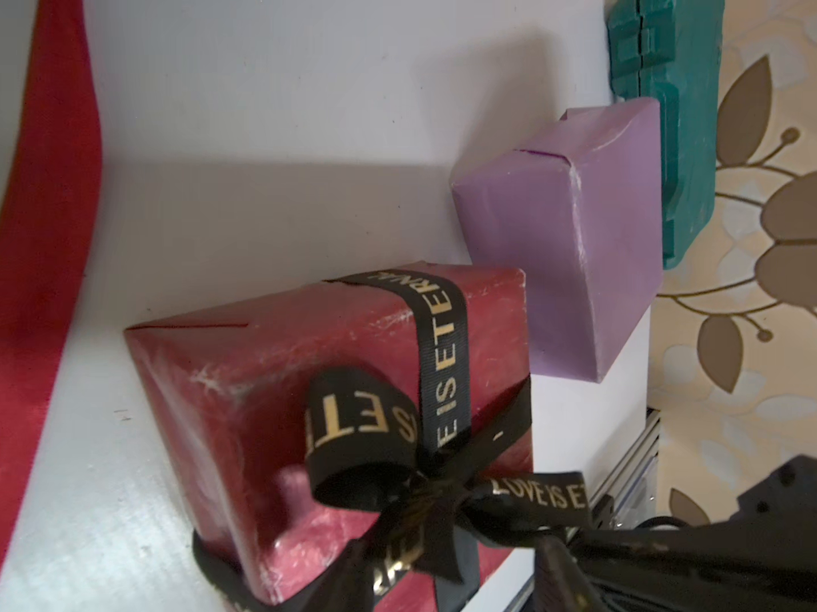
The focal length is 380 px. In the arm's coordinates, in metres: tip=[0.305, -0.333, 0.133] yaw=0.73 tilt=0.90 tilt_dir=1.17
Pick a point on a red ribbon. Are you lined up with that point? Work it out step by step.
Red ribbon: at (25, 268)
Where the gripper would land if lowered straight down: (389, 518)
Offset right in the picture ~ -0.064 m
Offset up in the picture ~ 0.069 m
Picture right, in the arm's axes = (cos(yaw), sin(yaw)) = (cos(0.73), sin(0.73)) = (0.745, 0.667)
Picture up, in the arm's axes = (-sin(yaw), cos(yaw)) = (-0.667, 0.745)
Move = offset right * picture right + offset up * picture up = -0.064 * (0.745, 0.667) + 0.069 * (-0.667, 0.745) = (-0.094, 0.009) m
New position = tip + move = (0.305, -0.333) + (-0.094, 0.009) = (0.211, -0.324) m
Distance to move = sqrt((-0.094)**2 + 0.009**2) = 0.094 m
Lined up (within 0.02 m)? 0.094 >= 0.02, so no
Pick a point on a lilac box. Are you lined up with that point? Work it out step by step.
Lilac box: at (572, 237)
Where the gripper would land if lowered straight down: (389, 518)
Offset right in the picture ~ 0.128 m
Offset up in the picture ~ 0.088 m
Picture right, in the arm's axes = (cos(yaw), sin(yaw)) = (cos(0.73), sin(0.73)) = (0.745, 0.667)
Picture up, in the arm's axes = (-sin(yaw), cos(yaw)) = (-0.667, 0.745)
Move = offset right * picture right + offset up * picture up = 0.128 * (0.745, 0.667) + 0.088 * (-0.667, 0.745) = (0.037, 0.151) m
New position = tip + move = (0.305, -0.333) + (0.037, 0.151) = (0.342, -0.182) m
Distance to move = sqrt(0.037**2 + 0.151**2) = 0.155 m
Lined up (within 0.02 m)? 0.155 >= 0.02, so no
